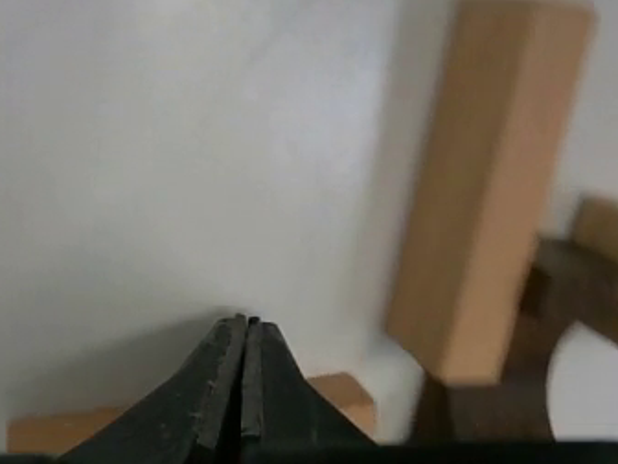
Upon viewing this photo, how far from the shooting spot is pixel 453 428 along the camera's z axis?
166 mm

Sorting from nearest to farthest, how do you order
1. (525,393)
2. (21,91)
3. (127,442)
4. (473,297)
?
(127,442) → (21,91) → (473,297) → (525,393)

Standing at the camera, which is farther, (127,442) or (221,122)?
(221,122)

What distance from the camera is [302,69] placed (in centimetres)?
13.9

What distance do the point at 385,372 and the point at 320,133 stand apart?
6.0 centimetres

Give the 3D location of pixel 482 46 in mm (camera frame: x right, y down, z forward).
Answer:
(33, -35, 140)

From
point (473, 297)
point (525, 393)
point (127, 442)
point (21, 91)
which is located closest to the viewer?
point (127, 442)

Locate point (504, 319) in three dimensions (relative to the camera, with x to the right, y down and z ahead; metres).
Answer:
(0.039, 0.018, 0.147)

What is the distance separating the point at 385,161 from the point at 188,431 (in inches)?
3.23

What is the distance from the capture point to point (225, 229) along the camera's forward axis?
14.3 cm

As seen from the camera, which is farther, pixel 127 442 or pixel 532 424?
pixel 532 424

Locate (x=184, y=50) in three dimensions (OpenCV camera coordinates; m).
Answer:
(-0.023, -0.033, 0.130)

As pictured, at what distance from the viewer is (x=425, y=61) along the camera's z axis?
148mm

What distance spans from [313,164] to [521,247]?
0.144ft

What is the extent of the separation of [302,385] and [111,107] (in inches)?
2.41

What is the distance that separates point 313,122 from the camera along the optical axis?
143 mm

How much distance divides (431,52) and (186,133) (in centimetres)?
5.3

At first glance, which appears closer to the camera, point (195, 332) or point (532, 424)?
point (195, 332)

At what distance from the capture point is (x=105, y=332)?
0.14 m

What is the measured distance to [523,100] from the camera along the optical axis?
133mm

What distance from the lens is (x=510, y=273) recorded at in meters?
0.14

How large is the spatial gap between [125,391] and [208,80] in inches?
2.56

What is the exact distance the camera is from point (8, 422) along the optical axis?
0.455 ft
